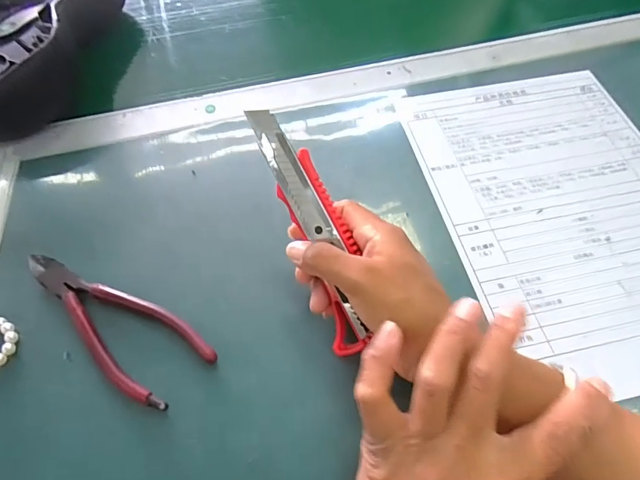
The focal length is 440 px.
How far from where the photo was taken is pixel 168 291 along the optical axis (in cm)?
31.8

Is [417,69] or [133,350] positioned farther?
[417,69]

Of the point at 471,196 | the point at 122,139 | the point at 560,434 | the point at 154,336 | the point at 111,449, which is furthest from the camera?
the point at 122,139

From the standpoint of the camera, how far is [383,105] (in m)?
0.419

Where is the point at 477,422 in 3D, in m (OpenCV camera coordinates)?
(0.070, 0.080, 0.193)

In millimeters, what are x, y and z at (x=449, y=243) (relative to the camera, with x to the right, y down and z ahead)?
(100, 3, 338)

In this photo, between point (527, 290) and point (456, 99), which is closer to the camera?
point (527, 290)

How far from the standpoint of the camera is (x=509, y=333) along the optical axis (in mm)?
208

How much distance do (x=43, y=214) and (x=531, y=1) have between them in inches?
45.42

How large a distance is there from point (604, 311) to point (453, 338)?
0.574 ft

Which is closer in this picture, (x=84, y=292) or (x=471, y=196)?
(x=84, y=292)

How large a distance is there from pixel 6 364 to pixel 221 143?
9.05 inches

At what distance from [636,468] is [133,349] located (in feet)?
0.917

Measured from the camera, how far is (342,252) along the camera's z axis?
0.252m

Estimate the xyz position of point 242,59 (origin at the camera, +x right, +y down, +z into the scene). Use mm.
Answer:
(-83, -195, 473)

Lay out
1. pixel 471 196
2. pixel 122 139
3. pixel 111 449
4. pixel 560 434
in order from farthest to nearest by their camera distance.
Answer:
1. pixel 122 139
2. pixel 471 196
3. pixel 111 449
4. pixel 560 434

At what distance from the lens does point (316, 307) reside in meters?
0.280

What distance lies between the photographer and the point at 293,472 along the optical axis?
10.08 inches

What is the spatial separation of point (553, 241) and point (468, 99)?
165 mm

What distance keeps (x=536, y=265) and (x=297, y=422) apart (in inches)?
8.21

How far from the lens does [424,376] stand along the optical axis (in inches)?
7.72

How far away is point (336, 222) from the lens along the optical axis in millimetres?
276

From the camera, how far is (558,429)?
0.189 meters
